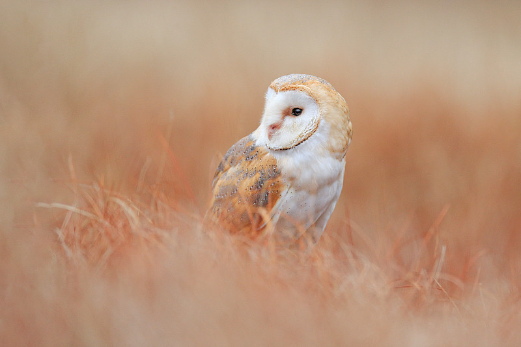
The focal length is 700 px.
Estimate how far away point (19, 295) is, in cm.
55.5
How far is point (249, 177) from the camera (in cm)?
72.4
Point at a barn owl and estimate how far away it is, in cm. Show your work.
Pixel: (286, 164)
Endpoints: (248, 234), (329, 83)
Size in pixels = sqrt((329 - 248)**2 + (234 - 83)**2) = 171 px
Physical size ~ 17.5 cm
Distance = focal length * physical size / size in pixels = 700 * 17.5 / 171 = 71.6 cm
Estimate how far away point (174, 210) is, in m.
0.690
